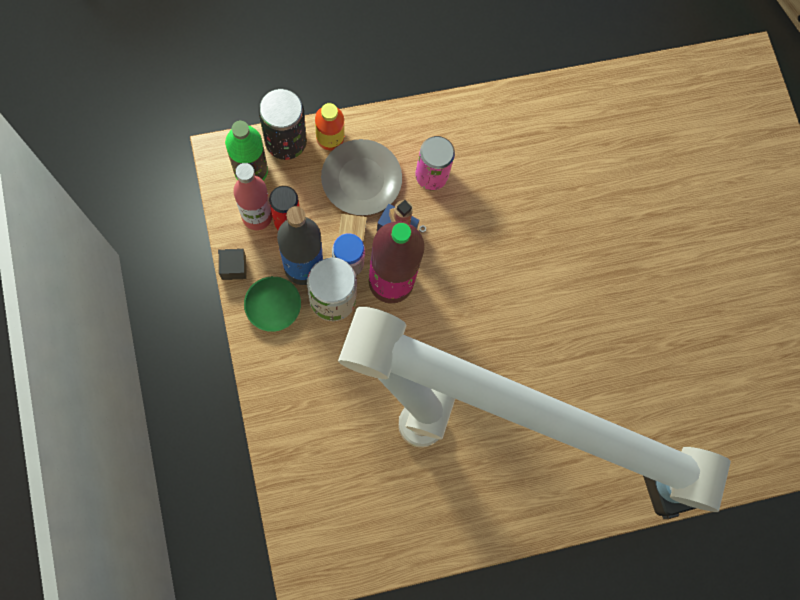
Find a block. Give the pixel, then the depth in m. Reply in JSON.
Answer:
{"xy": [232, 264], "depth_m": 1.699}

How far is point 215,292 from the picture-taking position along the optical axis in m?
2.407

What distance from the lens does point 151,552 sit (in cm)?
205.9

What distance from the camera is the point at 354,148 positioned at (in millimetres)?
1807

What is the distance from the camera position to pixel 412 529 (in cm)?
165.1

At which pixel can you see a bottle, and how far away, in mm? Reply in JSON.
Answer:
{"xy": [329, 127], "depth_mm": 1726}

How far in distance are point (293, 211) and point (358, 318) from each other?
0.415 meters

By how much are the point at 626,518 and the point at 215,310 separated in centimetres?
121.3

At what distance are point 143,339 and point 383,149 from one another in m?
0.935

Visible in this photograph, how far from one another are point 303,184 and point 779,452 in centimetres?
105.0

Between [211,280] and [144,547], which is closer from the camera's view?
[144,547]

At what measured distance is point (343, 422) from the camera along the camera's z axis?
5.542 feet

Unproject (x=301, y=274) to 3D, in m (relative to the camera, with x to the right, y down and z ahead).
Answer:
(-0.181, -0.047, 1.671)

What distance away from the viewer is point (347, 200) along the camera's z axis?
1.783m

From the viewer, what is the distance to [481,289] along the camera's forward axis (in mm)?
1767

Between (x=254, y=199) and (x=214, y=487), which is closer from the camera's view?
(x=254, y=199)

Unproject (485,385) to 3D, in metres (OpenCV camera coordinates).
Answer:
(0.106, 0.106, 1.131)

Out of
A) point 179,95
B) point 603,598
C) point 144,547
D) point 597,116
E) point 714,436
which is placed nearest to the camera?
point 714,436

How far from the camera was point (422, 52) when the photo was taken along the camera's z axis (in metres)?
2.611
